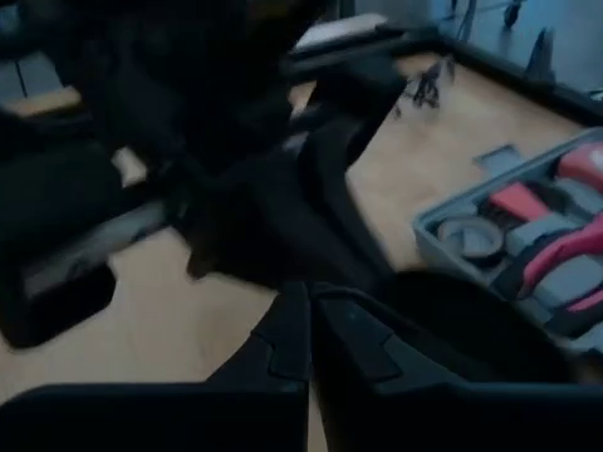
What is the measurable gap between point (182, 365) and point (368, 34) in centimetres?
50.2

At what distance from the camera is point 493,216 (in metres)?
0.29

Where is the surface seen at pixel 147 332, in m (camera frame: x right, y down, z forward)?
(-0.100, 0.069, 0.258)

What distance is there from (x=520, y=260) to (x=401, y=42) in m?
0.38

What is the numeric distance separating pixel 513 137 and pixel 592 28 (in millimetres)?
3019

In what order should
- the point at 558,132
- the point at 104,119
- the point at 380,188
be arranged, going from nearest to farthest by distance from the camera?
the point at 104,119 → the point at 380,188 → the point at 558,132

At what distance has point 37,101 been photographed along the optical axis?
494 mm

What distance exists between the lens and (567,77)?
2.24 metres

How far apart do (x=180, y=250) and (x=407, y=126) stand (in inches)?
10.25

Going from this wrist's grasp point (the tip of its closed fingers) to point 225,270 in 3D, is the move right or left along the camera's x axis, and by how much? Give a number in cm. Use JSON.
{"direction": "left", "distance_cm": 3.1}

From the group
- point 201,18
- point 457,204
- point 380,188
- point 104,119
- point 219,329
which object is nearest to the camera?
point 201,18

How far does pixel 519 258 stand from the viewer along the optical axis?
0.26m

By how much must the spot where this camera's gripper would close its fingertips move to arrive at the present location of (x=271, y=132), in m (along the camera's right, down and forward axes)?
(-0.013, -0.053, 0.037)

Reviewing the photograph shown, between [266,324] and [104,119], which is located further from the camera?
[104,119]

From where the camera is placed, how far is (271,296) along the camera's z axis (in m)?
0.27

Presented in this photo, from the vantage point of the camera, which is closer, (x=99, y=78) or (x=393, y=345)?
(x=393, y=345)

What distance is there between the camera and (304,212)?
13.7cm

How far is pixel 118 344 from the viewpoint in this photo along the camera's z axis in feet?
0.82

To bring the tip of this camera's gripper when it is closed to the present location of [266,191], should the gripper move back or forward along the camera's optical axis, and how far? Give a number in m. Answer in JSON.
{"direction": "forward", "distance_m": 0.019}

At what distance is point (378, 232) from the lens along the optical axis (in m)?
0.31

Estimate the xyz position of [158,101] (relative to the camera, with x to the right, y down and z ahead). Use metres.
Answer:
(-0.048, -0.042, 0.134)

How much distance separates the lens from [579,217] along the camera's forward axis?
0.967 ft

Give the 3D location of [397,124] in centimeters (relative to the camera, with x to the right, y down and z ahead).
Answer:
(9.7, -10.3, 42.7)

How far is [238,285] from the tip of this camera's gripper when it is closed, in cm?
18.0

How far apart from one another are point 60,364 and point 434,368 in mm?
256

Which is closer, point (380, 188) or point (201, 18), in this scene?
point (201, 18)
